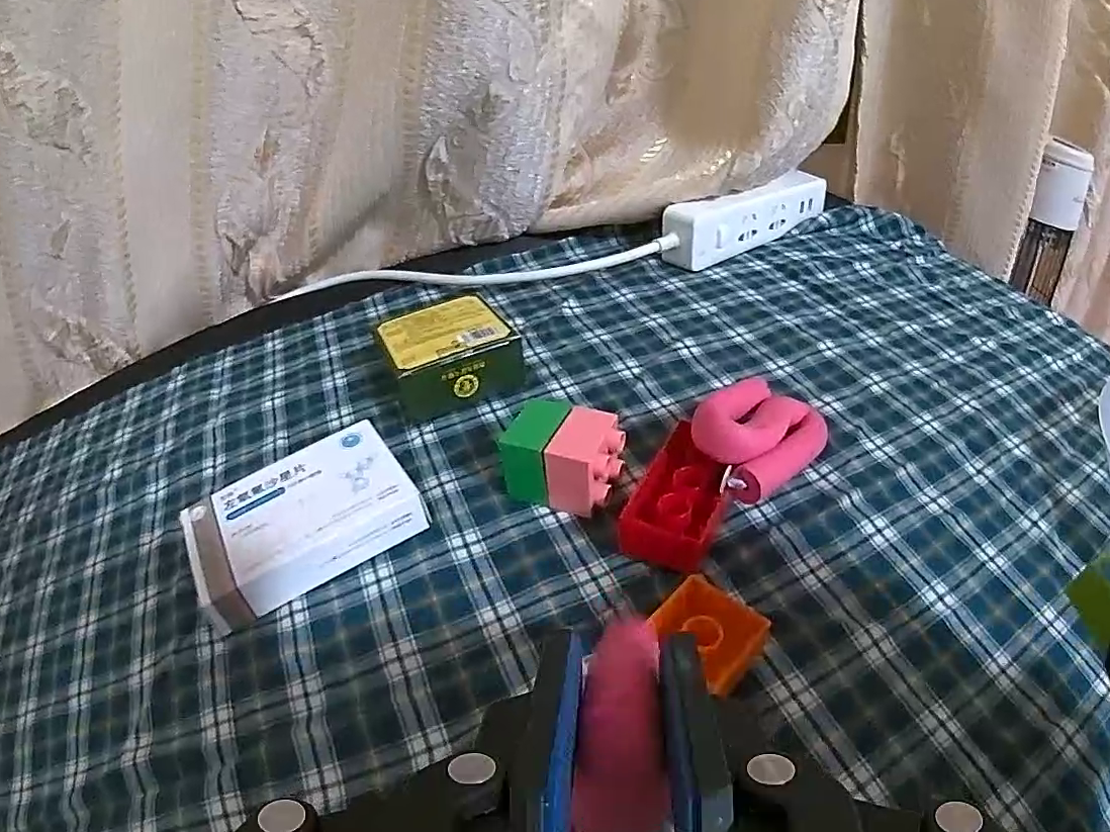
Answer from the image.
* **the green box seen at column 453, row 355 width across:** 2.5 inches
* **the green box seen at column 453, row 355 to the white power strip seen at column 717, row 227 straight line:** 9.0 inches
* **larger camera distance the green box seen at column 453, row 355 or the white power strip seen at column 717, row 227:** The white power strip
